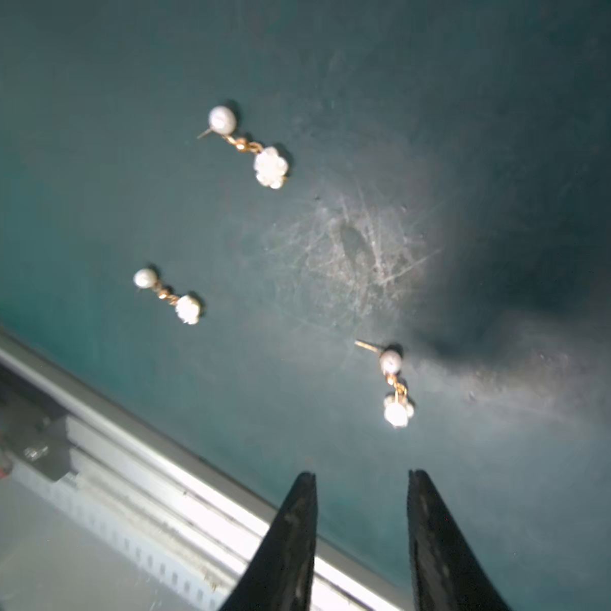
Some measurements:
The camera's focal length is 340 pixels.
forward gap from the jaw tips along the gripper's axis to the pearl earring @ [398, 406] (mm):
39
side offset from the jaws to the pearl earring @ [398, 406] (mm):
right: 17
